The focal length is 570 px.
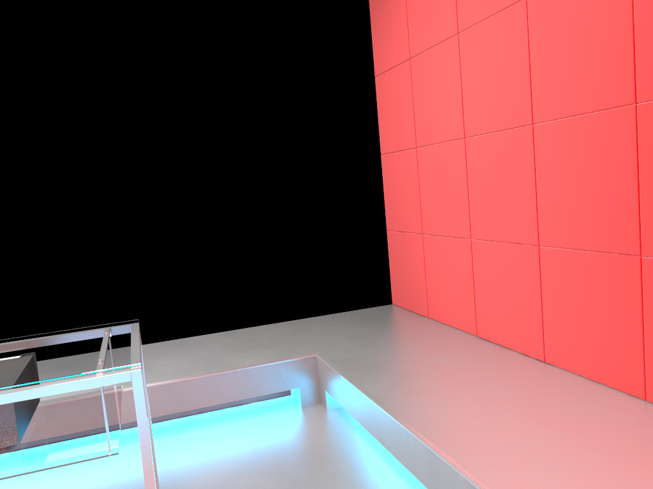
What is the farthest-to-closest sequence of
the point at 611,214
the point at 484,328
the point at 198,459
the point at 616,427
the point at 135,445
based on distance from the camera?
the point at 484,328 > the point at 135,445 > the point at 198,459 > the point at 611,214 > the point at 616,427

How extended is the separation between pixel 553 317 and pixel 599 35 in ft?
3.56

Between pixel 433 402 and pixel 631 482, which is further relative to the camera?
pixel 433 402

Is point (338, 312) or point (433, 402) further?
point (338, 312)

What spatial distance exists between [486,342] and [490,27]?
1.46 metres

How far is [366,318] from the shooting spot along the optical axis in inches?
137

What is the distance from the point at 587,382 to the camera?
7.01 feet

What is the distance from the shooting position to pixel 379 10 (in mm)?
3483

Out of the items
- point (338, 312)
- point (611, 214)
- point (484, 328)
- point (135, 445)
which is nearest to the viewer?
point (611, 214)

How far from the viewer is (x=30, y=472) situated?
4.26ft

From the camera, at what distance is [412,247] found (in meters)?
3.43

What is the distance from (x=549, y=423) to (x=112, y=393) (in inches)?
55.2

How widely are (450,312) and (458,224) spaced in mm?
509

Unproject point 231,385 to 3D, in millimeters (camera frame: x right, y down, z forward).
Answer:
(-448, 668, 2673)

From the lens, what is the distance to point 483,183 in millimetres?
2667

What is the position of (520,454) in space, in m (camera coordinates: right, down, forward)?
(0.56, 0.61, 1.64)

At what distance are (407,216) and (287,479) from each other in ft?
5.95

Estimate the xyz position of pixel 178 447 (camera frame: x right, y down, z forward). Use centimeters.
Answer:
(-64, 89, 246)

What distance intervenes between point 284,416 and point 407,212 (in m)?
1.44

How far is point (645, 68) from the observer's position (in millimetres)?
1781

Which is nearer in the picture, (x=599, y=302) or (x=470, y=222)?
(x=599, y=302)

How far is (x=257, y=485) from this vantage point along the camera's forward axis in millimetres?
2085

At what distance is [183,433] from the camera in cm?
260
